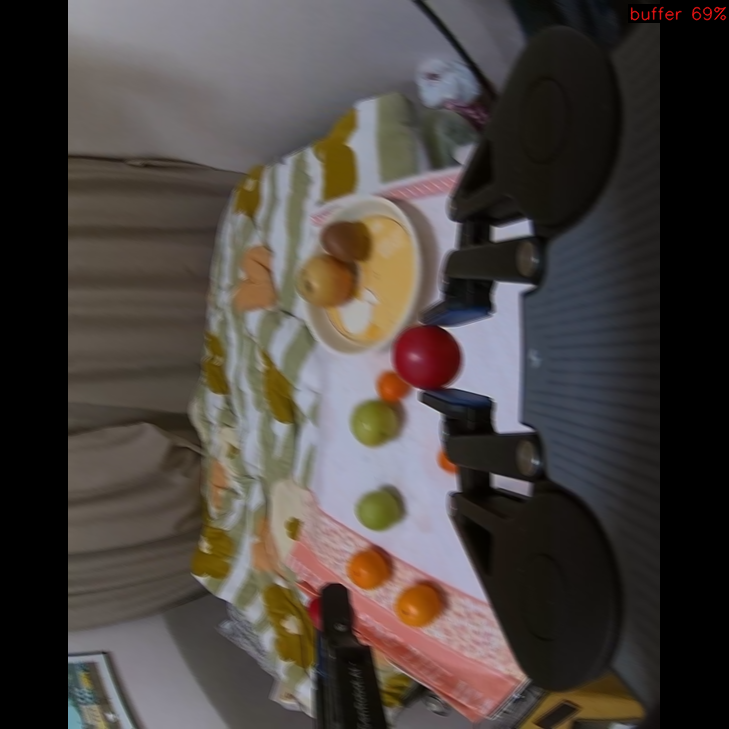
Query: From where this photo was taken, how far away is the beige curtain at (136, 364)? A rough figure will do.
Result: around 127 centimeters
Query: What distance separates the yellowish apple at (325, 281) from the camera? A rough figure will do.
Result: around 41 centimeters
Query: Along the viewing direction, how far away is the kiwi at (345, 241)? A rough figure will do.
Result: around 40 centimeters
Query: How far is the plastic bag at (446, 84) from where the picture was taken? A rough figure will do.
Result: around 58 centimeters
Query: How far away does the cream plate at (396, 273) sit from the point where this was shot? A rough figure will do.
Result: around 39 centimeters
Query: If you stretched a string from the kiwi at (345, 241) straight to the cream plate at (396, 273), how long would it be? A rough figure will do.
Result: around 7 centimeters
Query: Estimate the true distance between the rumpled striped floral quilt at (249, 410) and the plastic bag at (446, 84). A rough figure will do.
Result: around 109 centimeters
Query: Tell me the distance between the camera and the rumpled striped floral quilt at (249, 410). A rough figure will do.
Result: around 106 centimeters
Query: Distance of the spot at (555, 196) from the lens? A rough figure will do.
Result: around 5 centimeters
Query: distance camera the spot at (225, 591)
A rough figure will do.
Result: around 102 centimeters
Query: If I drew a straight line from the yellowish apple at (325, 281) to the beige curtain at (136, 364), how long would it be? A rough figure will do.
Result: around 124 centimeters
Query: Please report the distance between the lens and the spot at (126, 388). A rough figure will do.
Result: around 121 centimeters
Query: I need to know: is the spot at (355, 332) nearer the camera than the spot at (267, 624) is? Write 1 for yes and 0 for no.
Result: 1
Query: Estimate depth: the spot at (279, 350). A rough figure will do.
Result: around 84 centimeters
